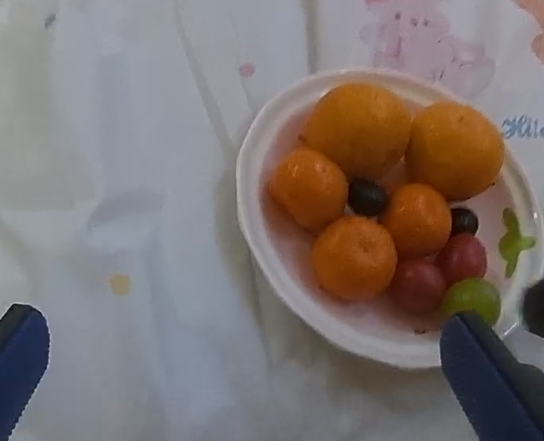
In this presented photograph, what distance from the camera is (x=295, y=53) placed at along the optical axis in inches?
12.84

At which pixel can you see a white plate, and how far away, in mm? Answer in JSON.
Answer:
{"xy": [251, 174], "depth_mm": 266}

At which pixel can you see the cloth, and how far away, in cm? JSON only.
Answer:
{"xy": [162, 64], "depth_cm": 29.6}

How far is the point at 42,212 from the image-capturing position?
8.96 inches

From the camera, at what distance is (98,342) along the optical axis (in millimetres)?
207

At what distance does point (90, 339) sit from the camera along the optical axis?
0.676ft

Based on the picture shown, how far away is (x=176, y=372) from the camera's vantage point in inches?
8.44

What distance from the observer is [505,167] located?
0.305 metres

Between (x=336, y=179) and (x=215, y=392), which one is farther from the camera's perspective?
(x=336, y=179)

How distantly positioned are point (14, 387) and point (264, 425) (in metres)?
0.155

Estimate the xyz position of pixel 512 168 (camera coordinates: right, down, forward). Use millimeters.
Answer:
(164, -32, 302)

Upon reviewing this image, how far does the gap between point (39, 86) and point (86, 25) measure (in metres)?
0.056

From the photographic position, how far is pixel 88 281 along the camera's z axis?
21.6 centimetres

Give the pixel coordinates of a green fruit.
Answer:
(473, 299)

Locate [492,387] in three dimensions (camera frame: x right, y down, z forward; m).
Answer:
(0.045, 0.035, 0.087)

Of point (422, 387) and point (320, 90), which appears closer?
point (422, 387)

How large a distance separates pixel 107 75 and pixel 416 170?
19.6 centimetres

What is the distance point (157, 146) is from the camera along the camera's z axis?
0.270 meters

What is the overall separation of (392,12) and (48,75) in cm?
27.3

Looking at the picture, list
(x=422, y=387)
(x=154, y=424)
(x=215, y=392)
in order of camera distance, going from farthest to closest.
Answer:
(x=422, y=387)
(x=215, y=392)
(x=154, y=424)
